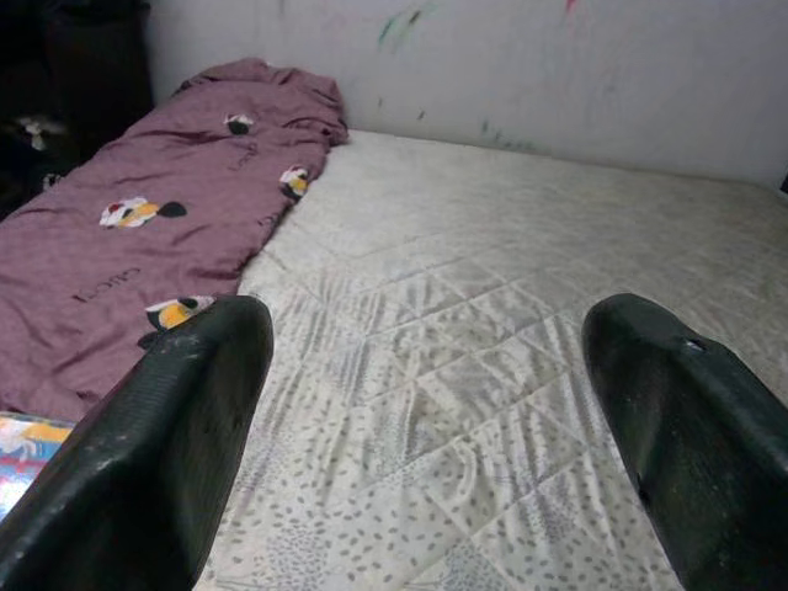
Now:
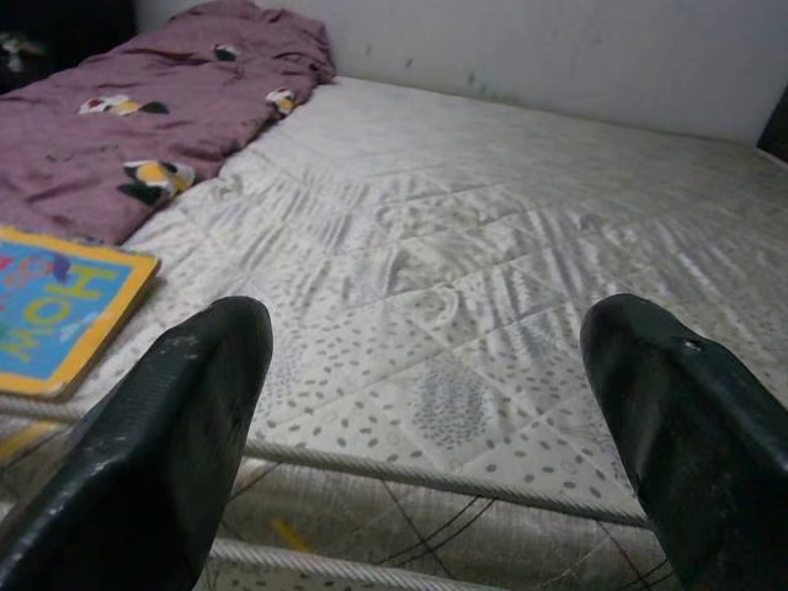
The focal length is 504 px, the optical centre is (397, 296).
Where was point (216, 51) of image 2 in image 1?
[229, 123]
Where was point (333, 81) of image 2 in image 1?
[346, 141]
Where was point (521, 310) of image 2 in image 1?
[539, 472]
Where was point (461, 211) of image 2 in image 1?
[477, 326]
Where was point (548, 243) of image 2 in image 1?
[565, 365]
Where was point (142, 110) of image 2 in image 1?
[160, 213]
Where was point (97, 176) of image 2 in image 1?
[122, 328]
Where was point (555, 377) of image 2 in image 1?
[574, 570]
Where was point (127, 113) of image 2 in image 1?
[146, 220]
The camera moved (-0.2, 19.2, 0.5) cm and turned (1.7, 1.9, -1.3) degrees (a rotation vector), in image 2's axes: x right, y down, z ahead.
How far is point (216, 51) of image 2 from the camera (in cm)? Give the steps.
Match in image 1: (229, 123)
Lens distortion: small
Without the rotation = (229, 123) rotated by (-1.7, -1.9, 1.3) degrees = (216, 134)
Shift in y = 134 − 51 = 83 px
Pixels from centre = 134 − 296 = -162 px
Depth = (focal length × move down − pixels from centre × move ahead) ÷ shift = (504 × 19.2 − (-162) × 0.5) ÷ 83 = (9676.8 − (-81)) ÷ 83 = 9757.8 ÷ 83 = 117.6 cm
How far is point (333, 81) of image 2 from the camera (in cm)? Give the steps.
Match in image 1: (346, 141)
Lens distortion: small
Without the rotation = (346, 141) rotated by (-1.7, -1.9, 1.3) degrees = (333, 155)
Shift in y = 155 − 81 = 74 px
Pixels from centre = 155 − 296 = -141 px
Depth = (focal length × move down − pixels from centre × move ahead) ÷ shift = (504 × 19.2 − (-141) × 0.5) ÷ 74 = (9676.8 − (-70.5)) ÷ 74 = 9747.3 ÷ 74 = 131.7 cm
